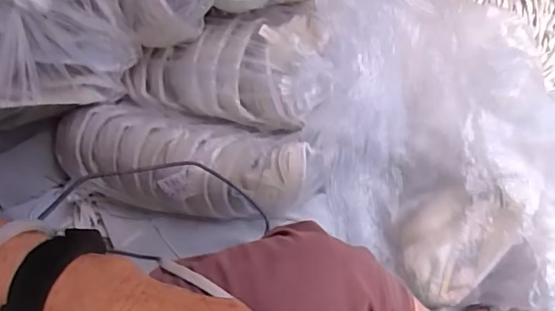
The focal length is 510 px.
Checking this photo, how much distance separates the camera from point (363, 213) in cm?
72.4

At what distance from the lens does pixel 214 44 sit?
770mm

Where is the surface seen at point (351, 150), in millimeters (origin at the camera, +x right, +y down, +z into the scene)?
(106, -7, 728)

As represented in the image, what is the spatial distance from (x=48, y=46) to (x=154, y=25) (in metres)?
0.15

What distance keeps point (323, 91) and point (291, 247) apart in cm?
36.0

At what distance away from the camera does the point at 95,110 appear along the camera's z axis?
2.508ft

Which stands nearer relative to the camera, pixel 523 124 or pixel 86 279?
pixel 86 279

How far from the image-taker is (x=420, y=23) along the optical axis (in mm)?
734

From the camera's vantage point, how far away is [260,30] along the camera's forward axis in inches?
29.52

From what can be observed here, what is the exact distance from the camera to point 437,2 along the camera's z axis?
0.74m

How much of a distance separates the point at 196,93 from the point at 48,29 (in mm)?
223

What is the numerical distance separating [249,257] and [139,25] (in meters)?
0.47

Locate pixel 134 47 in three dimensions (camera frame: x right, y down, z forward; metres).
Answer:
(-0.213, -0.162, 0.766)

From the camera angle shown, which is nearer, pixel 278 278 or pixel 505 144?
pixel 278 278

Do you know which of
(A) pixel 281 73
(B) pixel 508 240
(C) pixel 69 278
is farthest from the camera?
(A) pixel 281 73

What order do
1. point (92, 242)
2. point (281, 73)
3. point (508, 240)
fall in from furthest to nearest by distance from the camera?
point (281, 73) → point (508, 240) → point (92, 242)

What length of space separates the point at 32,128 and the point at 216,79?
37.9 centimetres

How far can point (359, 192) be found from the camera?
72.4 cm

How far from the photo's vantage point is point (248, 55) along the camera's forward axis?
732mm

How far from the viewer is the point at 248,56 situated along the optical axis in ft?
2.40

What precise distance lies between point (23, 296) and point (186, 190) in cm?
42.5

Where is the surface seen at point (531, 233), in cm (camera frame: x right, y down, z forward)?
(30.8, 9.4, 62.1)
